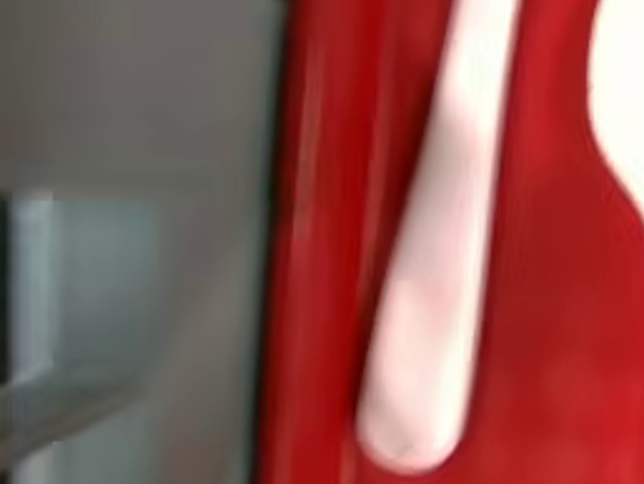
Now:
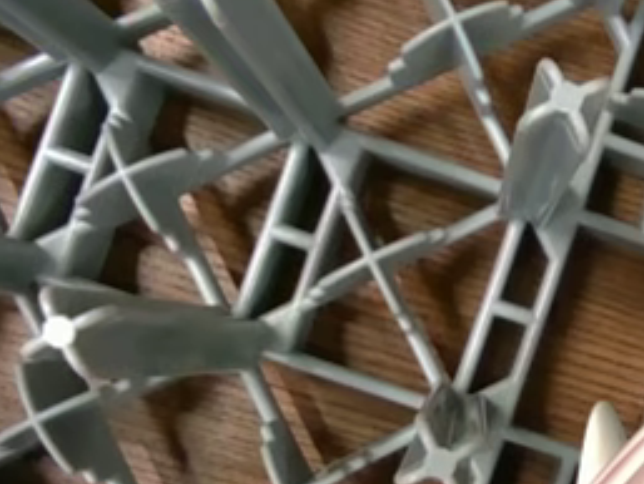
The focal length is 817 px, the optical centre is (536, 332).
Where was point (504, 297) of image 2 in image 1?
out of view
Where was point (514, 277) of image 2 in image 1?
out of view
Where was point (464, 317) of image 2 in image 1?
out of view
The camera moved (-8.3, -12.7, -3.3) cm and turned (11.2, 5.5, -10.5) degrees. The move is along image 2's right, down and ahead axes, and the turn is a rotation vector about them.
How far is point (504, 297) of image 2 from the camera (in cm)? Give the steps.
Match in image 1: out of view, so can't triangulate
Depth ≈ 19.1 cm
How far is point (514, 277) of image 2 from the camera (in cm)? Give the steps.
Match in image 1: out of view, so can't triangulate
Depth ≈ 19.1 cm
